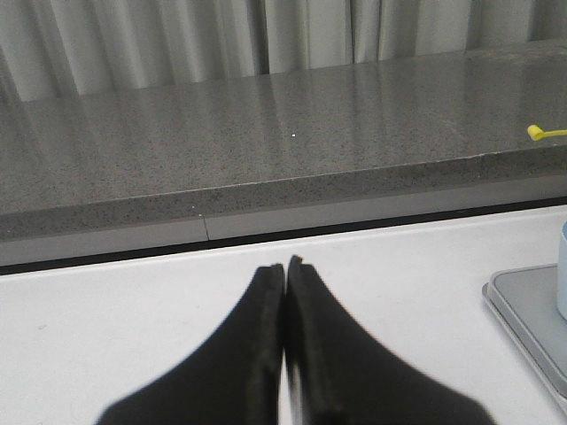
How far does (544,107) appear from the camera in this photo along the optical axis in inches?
27.46

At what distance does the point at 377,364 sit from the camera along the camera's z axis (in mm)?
71

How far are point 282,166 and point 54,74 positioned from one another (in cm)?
81.5

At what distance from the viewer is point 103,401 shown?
16.05 inches

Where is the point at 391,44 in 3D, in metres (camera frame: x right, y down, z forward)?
(0.271, -0.376, 1.109)

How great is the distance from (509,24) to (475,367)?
3.333 ft

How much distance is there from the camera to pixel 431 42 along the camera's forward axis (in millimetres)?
1141

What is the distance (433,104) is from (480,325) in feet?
1.45

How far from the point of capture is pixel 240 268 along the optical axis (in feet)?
1.84

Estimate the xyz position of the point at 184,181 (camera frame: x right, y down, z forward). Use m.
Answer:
(-0.134, -0.015, 0.587)

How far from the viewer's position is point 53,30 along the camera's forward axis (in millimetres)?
1042

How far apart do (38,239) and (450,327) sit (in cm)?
52.0

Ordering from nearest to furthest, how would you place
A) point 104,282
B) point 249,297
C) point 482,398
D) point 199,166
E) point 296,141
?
point 249,297 → point 482,398 → point 104,282 → point 199,166 → point 296,141

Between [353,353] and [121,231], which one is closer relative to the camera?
[353,353]

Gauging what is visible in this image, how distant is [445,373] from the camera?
397 mm

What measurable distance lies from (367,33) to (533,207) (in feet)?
2.09

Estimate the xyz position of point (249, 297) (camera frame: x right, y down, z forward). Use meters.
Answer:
(-0.008, 0.024, 0.102)

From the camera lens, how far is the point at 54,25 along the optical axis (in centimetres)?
103.4

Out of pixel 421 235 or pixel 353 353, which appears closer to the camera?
pixel 353 353

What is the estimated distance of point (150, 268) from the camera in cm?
58.1

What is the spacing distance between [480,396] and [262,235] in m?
0.33

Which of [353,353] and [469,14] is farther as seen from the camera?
[469,14]

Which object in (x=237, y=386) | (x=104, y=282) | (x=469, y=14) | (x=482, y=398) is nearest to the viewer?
(x=237, y=386)
